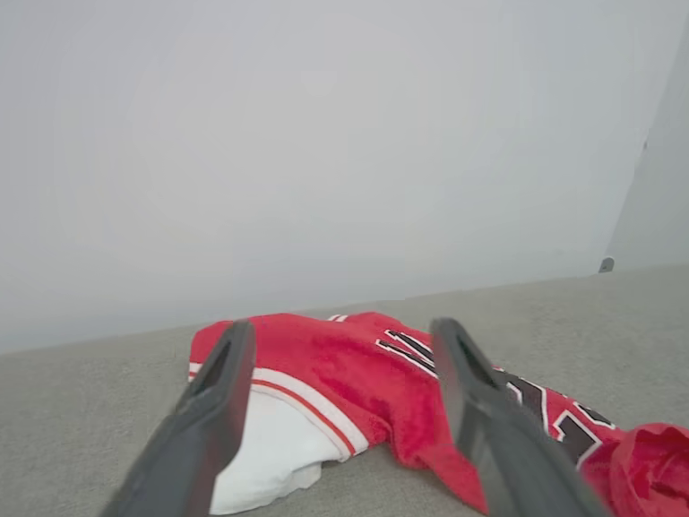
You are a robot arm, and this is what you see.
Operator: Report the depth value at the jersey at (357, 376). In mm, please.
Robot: 289mm, roughly.
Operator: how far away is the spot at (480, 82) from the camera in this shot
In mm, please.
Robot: About 559mm from the camera.
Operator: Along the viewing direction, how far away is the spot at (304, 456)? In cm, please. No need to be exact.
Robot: 26cm.
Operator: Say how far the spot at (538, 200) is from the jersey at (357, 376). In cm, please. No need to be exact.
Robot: My estimate is 50cm.
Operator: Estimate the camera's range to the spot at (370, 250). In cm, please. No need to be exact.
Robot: The camera is 61cm from the spot at (370, 250).
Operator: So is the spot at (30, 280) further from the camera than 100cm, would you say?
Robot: nope
